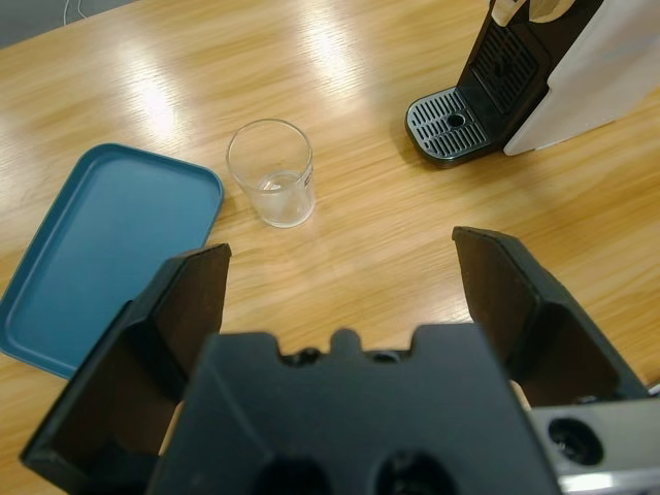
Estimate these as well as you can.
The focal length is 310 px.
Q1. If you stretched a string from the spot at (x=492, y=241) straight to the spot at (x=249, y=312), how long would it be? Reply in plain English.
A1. Straight-line distance, the spot at (x=492, y=241) to the spot at (x=249, y=312): 25.7 cm.

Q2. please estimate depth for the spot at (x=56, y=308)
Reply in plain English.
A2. The distance between the lens and the spot at (x=56, y=308) is 30.3 cm.

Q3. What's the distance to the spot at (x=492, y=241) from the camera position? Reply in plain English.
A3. The camera is separated from the spot at (x=492, y=241) by 9.5 cm.

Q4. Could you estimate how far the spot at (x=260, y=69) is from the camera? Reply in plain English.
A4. From the lens, the spot at (x=260, y=69) is about 38.4 cm away.

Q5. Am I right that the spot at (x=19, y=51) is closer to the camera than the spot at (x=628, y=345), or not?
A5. No.

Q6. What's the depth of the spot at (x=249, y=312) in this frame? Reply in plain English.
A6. Measured from the camera, the spot at (x=249, y=312) is 30.6 cm away.

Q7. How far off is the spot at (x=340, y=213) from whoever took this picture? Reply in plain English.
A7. The range from the camera to the spot at (x=340, y=213) is 33.5 cm.

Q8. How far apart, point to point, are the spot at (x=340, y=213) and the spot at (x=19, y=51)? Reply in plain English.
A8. Going straight from the spot at (x=340, y=213) to the spot at (x=19, y=51) covers 50.2 cm.

